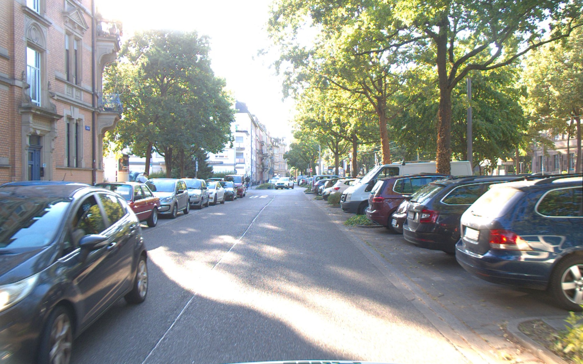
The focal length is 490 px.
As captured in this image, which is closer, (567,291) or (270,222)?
(567,291)

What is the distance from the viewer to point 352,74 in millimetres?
20472

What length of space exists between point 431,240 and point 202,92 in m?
33.3

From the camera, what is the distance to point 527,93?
129 ft

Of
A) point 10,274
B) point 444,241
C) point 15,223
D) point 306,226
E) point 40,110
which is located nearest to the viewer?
point 10,274

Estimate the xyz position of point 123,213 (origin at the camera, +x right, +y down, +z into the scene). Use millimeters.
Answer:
(-2032, 384, 5761)

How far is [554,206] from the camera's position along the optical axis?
18.9 feet

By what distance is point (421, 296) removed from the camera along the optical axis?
6647 mm

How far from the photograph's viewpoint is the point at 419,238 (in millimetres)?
8600

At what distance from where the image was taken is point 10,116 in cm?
1722

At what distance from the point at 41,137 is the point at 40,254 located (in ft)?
58.0

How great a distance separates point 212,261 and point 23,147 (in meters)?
12.4

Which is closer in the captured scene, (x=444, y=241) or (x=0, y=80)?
(x=444, y=241)

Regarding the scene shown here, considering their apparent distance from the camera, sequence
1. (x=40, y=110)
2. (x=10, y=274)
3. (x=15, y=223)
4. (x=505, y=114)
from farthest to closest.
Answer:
1. (x=505, y=114)
2. (x=40, y=110)
3. (x=15, y=223)
4. (x=10, y=274)

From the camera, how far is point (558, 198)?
580 centimetres

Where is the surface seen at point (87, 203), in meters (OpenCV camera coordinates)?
(-2.04, 0.23, 4.80)

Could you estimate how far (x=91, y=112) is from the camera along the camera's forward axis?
24.2m

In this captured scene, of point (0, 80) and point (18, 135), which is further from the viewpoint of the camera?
point (18, 135)

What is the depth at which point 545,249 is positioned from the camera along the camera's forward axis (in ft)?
18.4

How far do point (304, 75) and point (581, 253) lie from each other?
19838mm

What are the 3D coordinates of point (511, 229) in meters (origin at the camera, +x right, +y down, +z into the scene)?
(2.48, 0.56, 5.64)

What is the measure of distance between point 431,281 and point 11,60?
54.0ft

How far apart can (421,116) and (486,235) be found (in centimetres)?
2646
